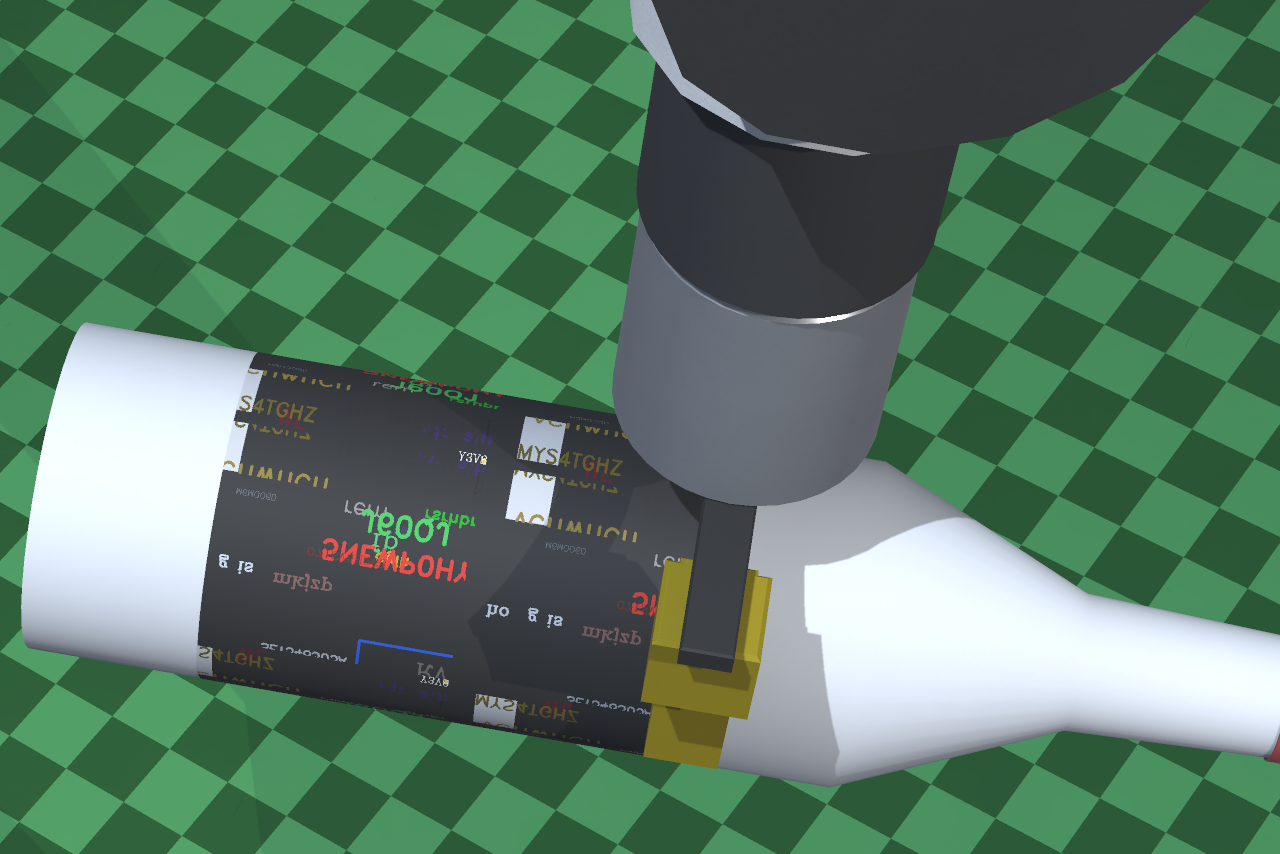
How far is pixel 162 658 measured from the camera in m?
0.909

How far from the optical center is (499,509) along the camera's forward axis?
35.06 inches

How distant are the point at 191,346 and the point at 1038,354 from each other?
1.615 m

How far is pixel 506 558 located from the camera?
2.915 ft

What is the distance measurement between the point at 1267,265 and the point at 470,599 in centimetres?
169.8

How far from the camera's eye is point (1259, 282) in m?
2.518

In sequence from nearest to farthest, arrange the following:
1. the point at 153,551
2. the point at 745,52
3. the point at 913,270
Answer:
the point at 745,52 < the point at 913,270 < the point at 153,551

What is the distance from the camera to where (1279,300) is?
2.508 m

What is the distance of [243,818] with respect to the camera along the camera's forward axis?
7.603 feet

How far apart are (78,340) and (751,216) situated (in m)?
0.200

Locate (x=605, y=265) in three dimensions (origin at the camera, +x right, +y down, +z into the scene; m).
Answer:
(-0.022, -0.102, 2.556)

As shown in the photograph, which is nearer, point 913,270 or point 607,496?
point 913,270

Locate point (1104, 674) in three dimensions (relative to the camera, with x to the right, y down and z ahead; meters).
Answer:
(0.105, 0.056, 0.911)

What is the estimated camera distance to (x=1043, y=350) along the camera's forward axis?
249.4cm

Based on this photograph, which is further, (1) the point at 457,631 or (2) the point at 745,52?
(1) the point at 457,631

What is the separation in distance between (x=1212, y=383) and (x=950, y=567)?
1.596m

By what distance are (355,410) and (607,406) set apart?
1585 mm

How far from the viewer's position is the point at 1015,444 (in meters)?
2.451

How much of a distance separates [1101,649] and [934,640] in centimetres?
4.2

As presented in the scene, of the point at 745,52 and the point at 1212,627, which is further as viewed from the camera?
the point at 1212,627

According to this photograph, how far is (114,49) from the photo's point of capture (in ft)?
8.840

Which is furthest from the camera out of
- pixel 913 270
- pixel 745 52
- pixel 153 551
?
pixel 153 551

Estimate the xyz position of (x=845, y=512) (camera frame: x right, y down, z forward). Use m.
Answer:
(0.046, 0.019, 0.898)
